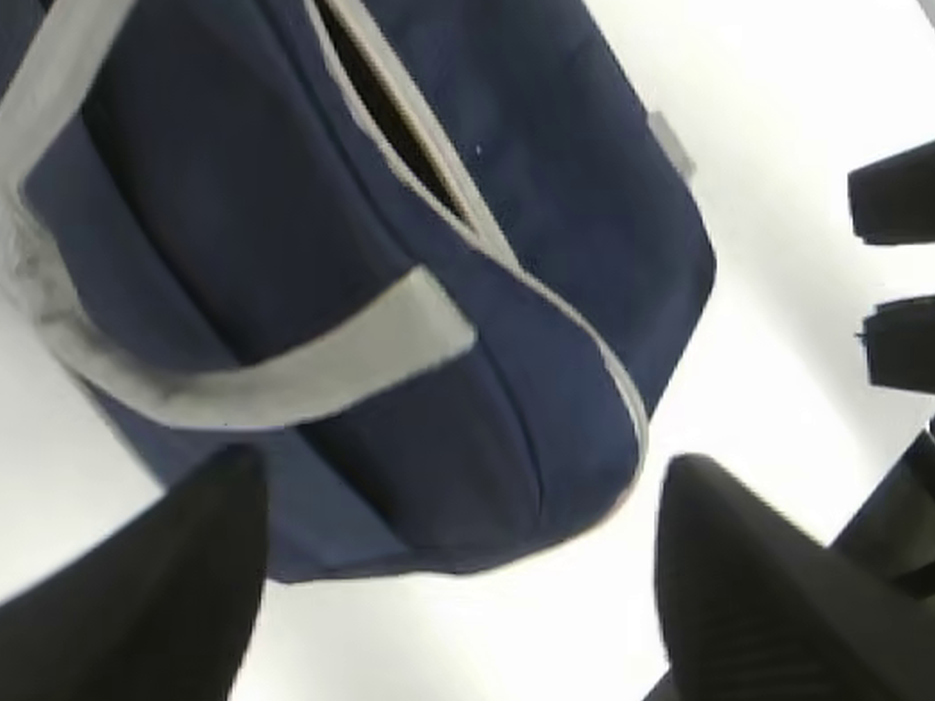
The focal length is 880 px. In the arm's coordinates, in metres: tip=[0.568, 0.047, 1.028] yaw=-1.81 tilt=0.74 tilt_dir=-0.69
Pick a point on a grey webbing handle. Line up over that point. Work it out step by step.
Grey webbing handle: at (72, 49)
Spot straight below the gripper: (223, 557)
Offset right in the image ≈ -0.065 m
Offset up in the image ≈ 0.106 m
Image right, in the arm's axes = (cos(yaw), sin(yaw)) = (cos(-1.81), sin(-1.81)) = (-0.237, -0.972)
Image up, in the arm's axes = (-sin(yaw), cos(yaw)) = (0.972, -0.237)
Move = offset right * image right + offset up * image up = -0.065 * (-0.237, -0.972) + 0.106 * (0.972, -0.237) = (0.118, 0.038) m
New position = tip + move = (0.568, 0.047) + (0.118, 0.038) = (0.686, 0.085) m
Length of the move = sqrt(0.118^2 + 0.038^2) = 0.124 m
Already lined up (within 0.02 m)? 0.124 >= 0.02, so no
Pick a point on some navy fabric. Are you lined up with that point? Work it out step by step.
Navy fabric: at (211, 76)
Spot straight below the gripper: (223, 557)
Offset right in the image ≈ -0.036 m
Offset up in the image ≈ 0.094 m
Image right, in the arm's axes = (cos(yaw), sin(yaw)) = (cos(-1.81), sin(-1.81)) = (-0.237, -0.972)
Image up, in the arm's axes = (-sin(yaw), cos(yaw)) = (0.972, -0.237)
Move = offset right * image right + offset up * image up = -0.036 * (-0.237, -0.972) + 0.094 * (0.972, -0.237) = (0.100, 0.013) m
New position = tip + move = (0.568, 0.047) + (0.100, 0.013) = (0.668, 0.060) m
Length of the move = sqrt(0.100^2 + 0.013^2) = 0.101 m
Lined up (within 0.02 m)? 0.101 >= 0.02, so no
